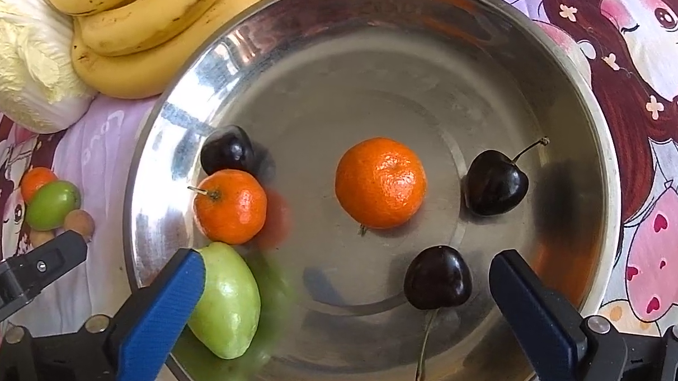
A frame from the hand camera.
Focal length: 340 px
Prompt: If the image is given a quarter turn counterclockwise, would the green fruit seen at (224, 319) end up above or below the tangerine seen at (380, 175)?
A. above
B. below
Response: B. below

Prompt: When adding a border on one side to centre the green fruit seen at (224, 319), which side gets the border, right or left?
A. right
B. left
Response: B. left

